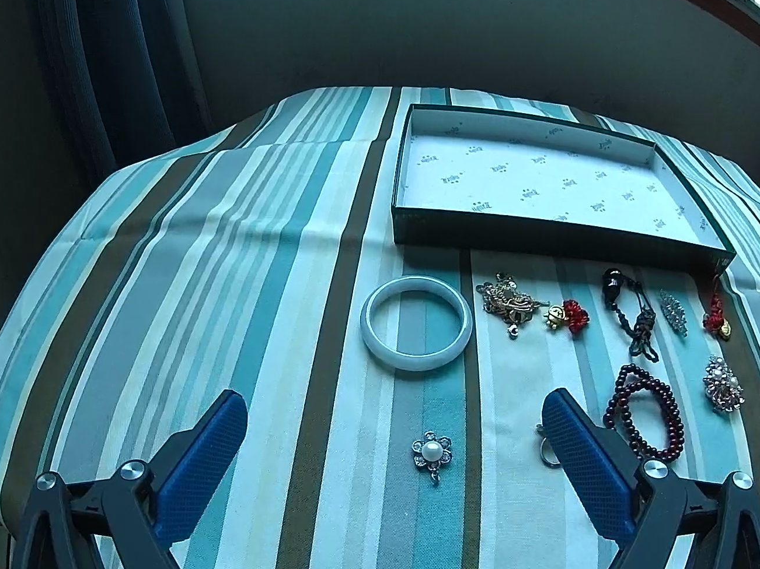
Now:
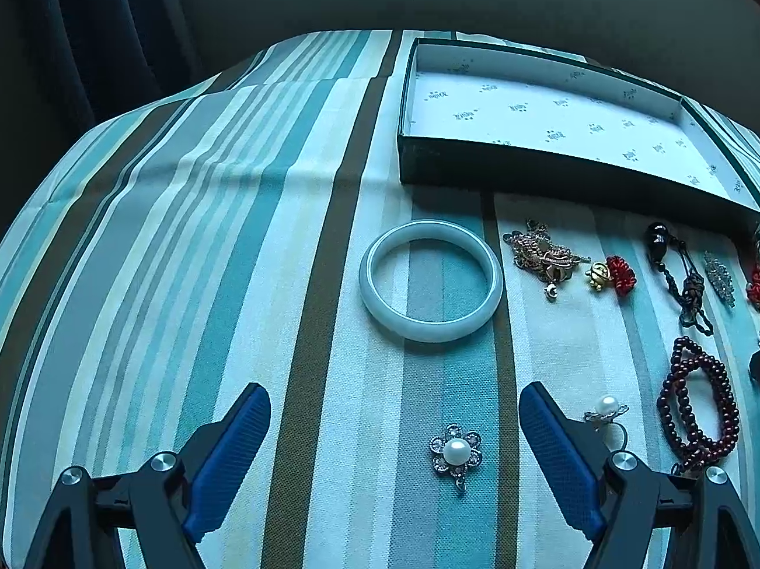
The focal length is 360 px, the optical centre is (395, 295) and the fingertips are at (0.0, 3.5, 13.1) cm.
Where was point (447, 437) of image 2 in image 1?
[425, 441]
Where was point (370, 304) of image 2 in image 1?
[368, 341]
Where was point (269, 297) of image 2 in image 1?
[289, 335]
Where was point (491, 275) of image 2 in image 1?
[463, 318]
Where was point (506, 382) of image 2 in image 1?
[472, 401]
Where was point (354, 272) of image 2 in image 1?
[356, 316]
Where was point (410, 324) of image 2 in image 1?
[399, 356]
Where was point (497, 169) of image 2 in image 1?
[474, 231]
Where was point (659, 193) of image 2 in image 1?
[620, 243]
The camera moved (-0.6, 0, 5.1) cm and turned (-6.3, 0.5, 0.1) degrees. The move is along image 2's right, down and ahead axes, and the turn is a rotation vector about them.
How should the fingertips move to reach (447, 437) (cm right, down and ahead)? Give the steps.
Match in image 1: (425, 441)
Lens distortion: small
With the camera's turn undone = (425, 441) rotated by (6.3, -0.5, -0.1) degrees = (421, 397)
Disparity in y = 397 - 437 = -40 px
Pixels from centre = 397 - 295 = 102 px
Depth = (focal length * move down - pixels from centre * move ahead) / disparity = (360 * 0 - 102 * 5.1) / (-40) = (0 - 520.2) / (-40) = -520.2 / (-40) = 13.0 cm
Right of the camera ~ 2.0 cm
Down from the camera ~ 5.5 cm
From the fingertips = (right, down, depth) - fingertips = (2.0, 5.5, 13.0) - (0.0, 3.5, 13.1) = (2.0, 2.0, -0.1) cm
Between the fingers? no
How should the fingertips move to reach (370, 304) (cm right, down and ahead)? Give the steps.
Match in image 1: (368, 341)
Lens distortion: small
With the camera's turn undone = (368, 341) rotated by (6.3, -0.5, -0.1) degrees = (365, 301)
Disparity in x = 365 - 370 = -5 px, too small to triangulate
Depth ~ 16.0 cm
Right of the camera = (x - centre x) * depth / focal length = (370 - 395) * 16.0 / 360 = -1.1 cm
Down from the camera = (y - centre y) * depth / focal length = (304 - 295) * 16.0 / 360 = 0.4 cm
From the fingertips = (right, down, depth) - fingertips = (-1.1, 0.4, 16.0) - (0.0, 3.5, 13.1) = (-1.1, -3.1, 2.9) cm
Between the fingers? no
